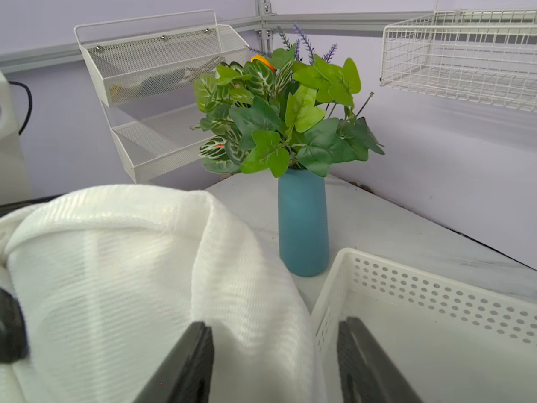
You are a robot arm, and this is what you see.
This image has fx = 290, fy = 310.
In gripper coordinates, how is the white cloth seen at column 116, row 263 offset from the fingertips?
55 millimetres left, 16 millimetres up and 13 millimetres forward
